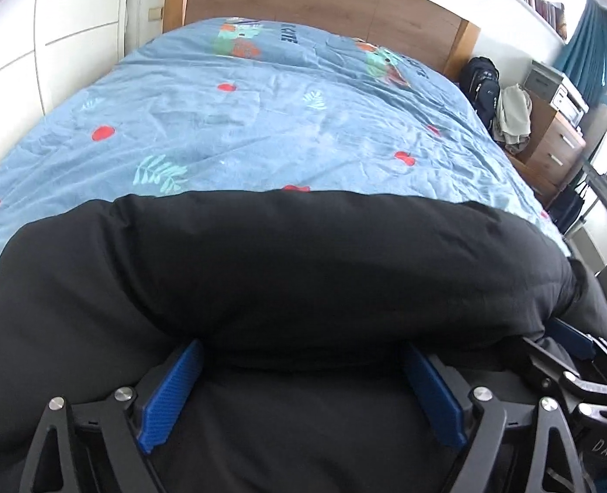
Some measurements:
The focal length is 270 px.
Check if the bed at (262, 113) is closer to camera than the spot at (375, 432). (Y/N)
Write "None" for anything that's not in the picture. N
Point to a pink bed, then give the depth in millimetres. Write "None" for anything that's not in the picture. None
